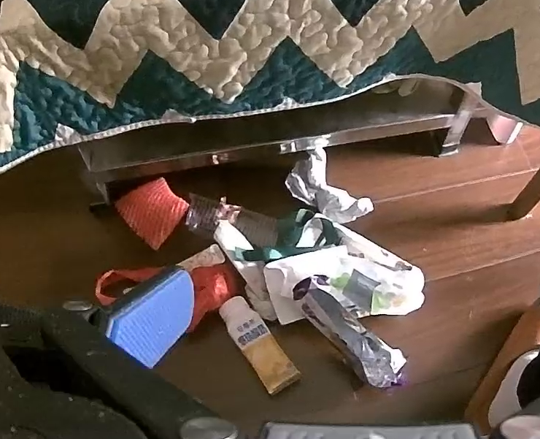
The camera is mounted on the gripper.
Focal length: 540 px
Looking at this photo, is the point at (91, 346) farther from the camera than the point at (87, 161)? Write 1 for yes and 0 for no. 0
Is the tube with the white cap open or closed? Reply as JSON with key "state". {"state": "closed"}
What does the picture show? Crumpled wrappers, bags and a capped tube lie on a brown floor beside a low frame draped with a green and cream zigzag quilt, with parts of a gripper in the foreground.
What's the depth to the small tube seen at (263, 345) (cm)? 67 cm
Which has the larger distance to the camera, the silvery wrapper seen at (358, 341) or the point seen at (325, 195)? The point seen at (325, 195)
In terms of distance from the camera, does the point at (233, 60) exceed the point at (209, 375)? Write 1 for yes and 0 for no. 0
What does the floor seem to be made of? Dark wood planks
